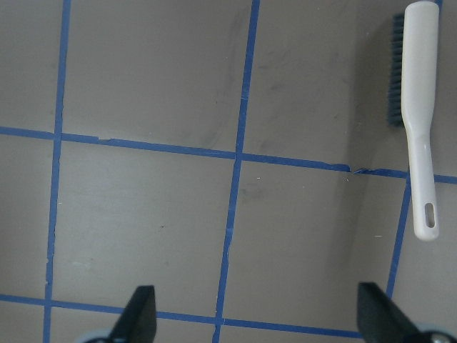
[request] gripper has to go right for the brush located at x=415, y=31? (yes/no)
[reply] yes
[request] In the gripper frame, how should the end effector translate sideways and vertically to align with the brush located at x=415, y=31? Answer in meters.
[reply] Go 0.203 m to the right and 0.200 m up.
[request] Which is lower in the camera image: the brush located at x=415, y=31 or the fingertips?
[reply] The fingertips are lower in the camera image.
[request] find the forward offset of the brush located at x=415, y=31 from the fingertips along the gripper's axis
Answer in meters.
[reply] Still 0.241 m.
